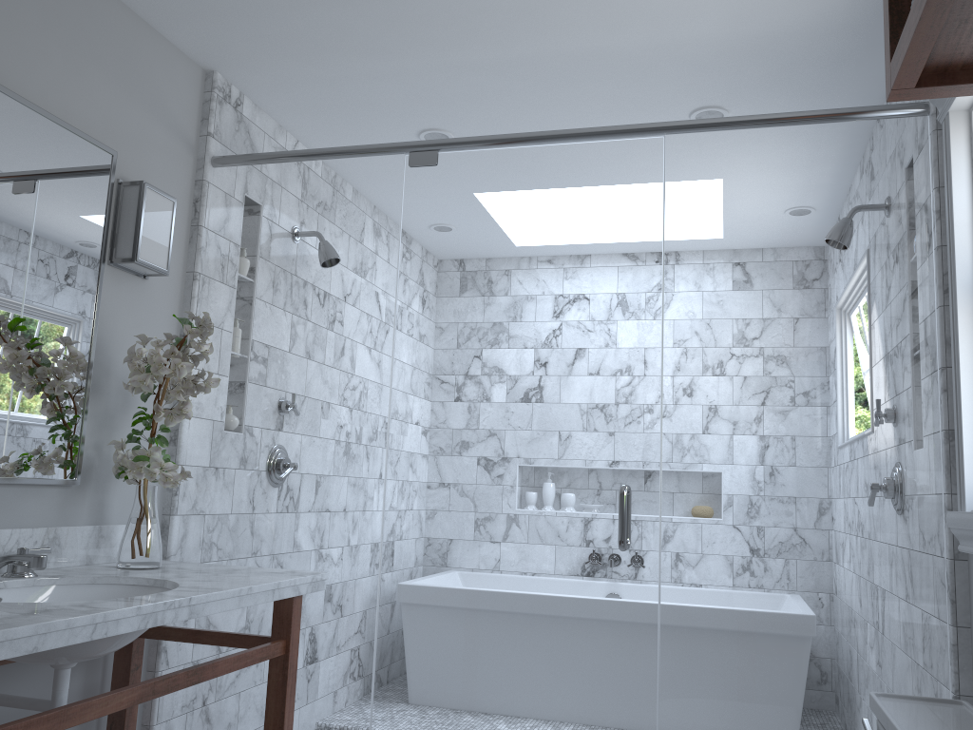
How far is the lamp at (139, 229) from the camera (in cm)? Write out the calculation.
Opposite edges: (147, 182), (139, 276)
Real span: about 28.9 cm
Apparent span = sqrt((147 - 139)^2 + (276 - 182)^2) = 94 px
Focal length: about 840 px
Distance from the camera = focal length * real span / apparent span = 840 * 28.9 / 94 = 258.3 cm
